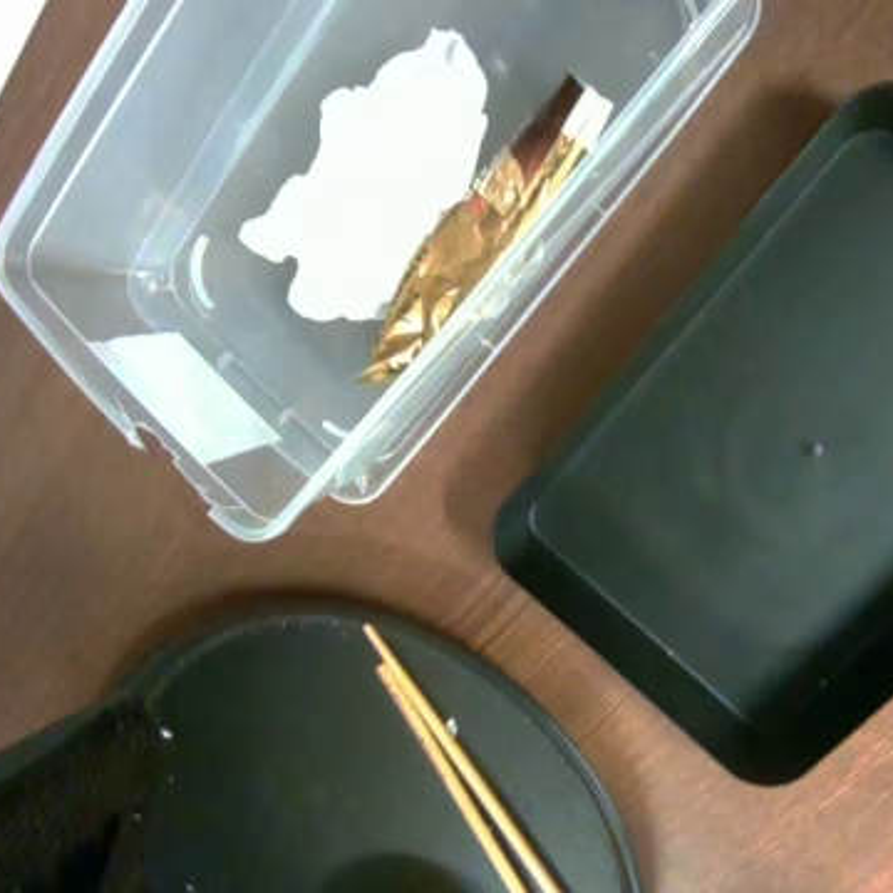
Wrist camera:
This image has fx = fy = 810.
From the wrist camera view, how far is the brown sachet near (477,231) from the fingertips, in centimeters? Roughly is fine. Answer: Approximately 31 centimeters.
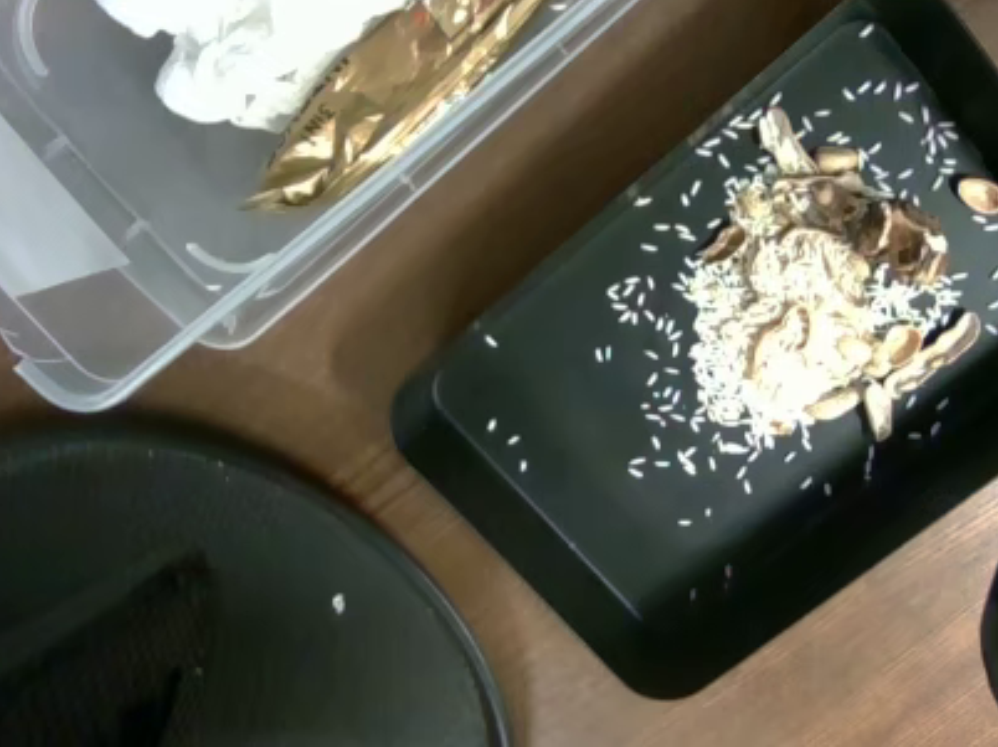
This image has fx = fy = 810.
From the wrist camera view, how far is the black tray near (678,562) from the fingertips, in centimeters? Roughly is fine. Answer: Approximately 30 centimeters.
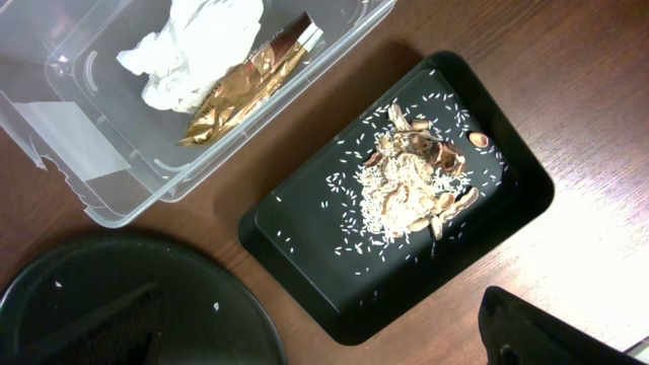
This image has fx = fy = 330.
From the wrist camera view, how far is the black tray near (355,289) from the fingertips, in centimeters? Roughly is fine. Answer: Approximately 30 centimeters.
